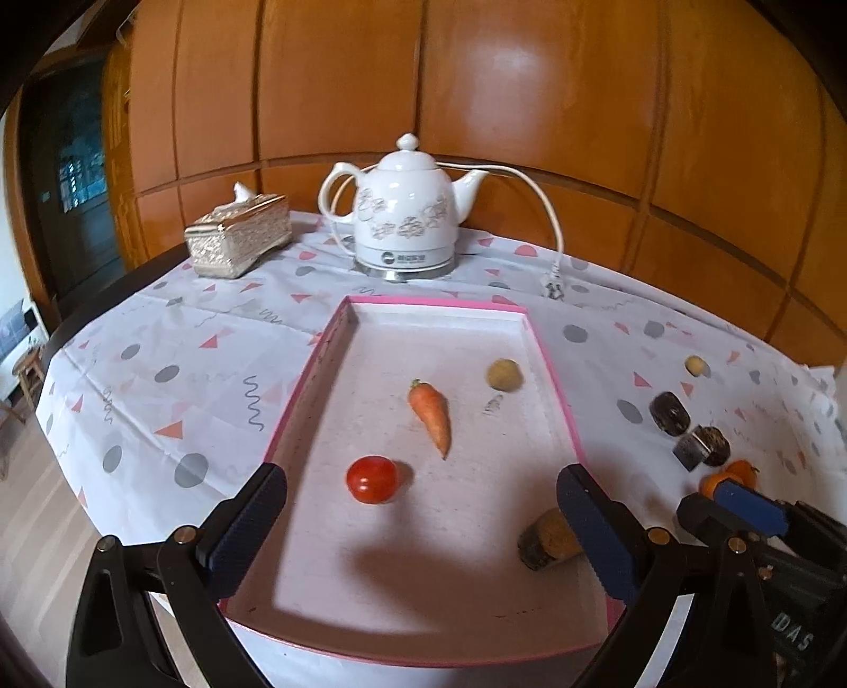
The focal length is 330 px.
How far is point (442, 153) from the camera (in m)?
0.451
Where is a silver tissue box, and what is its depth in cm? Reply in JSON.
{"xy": [238, 238], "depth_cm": 41.5}
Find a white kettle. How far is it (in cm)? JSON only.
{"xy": [405, 211], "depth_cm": 36.8}
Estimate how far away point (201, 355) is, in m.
0.290
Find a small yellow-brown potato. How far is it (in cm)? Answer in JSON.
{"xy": [504, 375], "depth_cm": 25.8}
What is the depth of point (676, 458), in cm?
21.0
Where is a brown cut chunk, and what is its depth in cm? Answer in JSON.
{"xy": [545, 537], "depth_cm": 14.2}
